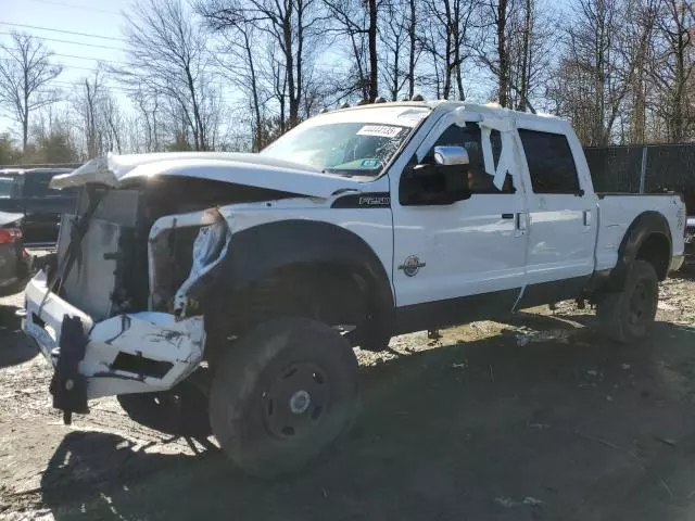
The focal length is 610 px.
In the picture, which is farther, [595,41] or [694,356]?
[595,41]

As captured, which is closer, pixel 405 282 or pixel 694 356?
pixel 405 282

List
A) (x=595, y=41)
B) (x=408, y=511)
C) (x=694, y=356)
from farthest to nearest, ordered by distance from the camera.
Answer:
(x=595, y=41) > (x=694, y=356) > (x=408, y=511)

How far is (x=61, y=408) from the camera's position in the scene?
3.07 meters

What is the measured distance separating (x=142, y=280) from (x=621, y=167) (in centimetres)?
1471

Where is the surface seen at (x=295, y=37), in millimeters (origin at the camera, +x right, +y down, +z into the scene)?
(-2272, -9830, 26953)

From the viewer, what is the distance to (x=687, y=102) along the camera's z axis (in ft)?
72.4

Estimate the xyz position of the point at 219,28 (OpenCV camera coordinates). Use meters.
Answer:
(-5.34, -9.70, 25.59)

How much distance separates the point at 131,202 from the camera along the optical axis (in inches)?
128

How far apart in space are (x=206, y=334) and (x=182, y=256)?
42 centimetres

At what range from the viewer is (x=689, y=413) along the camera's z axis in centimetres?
458

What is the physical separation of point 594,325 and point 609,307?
3.89 ft

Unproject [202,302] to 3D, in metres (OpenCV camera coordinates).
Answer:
(-0.70, 0.20, 2.95)

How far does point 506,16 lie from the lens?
24.0m

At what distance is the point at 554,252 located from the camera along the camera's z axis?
5.20m

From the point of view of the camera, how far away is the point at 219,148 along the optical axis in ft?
114

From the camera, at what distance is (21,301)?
8.25 metres

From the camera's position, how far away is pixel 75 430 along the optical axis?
415cm

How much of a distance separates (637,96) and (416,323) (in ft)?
75.8

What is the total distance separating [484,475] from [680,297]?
6.84 m

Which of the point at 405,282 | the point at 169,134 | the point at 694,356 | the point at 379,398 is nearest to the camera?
the point at 405,282

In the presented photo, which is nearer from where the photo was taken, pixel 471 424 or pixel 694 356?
pixel 471 424

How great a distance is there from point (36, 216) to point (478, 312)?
30.3 ft
